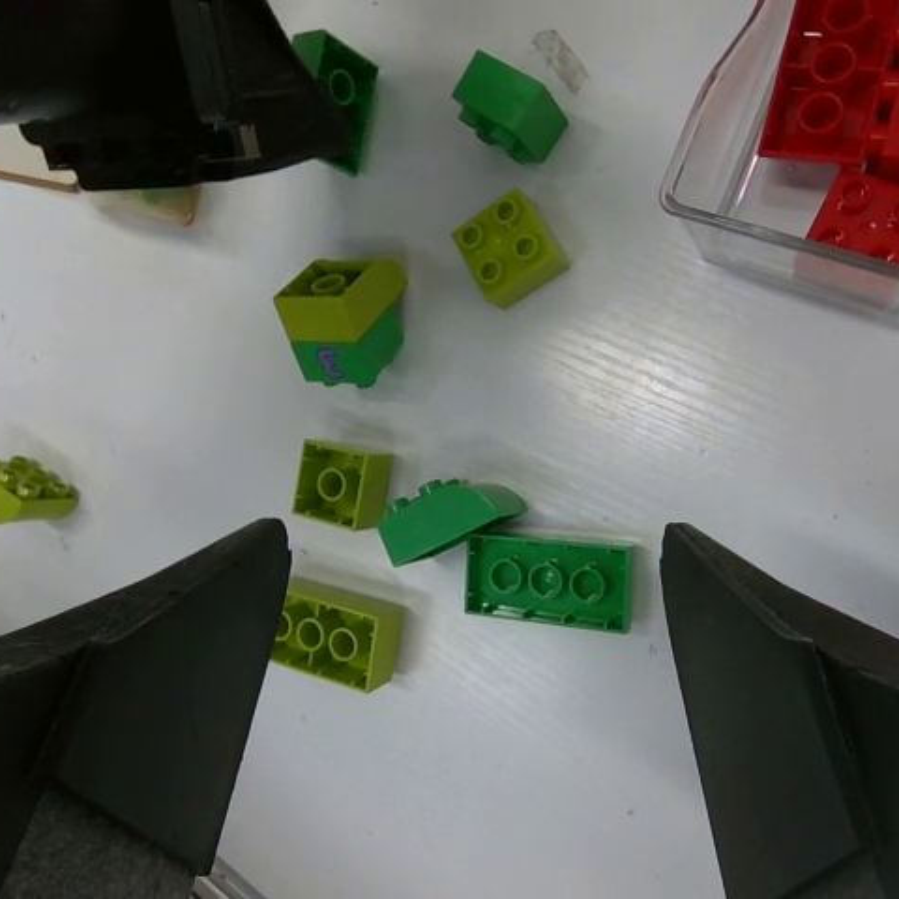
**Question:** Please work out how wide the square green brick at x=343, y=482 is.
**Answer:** Around 37 millimeters across.

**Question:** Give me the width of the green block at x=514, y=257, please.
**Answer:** Roughly 32 millimeters.

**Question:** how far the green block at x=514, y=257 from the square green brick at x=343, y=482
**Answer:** Estimated: 116 millimeters.

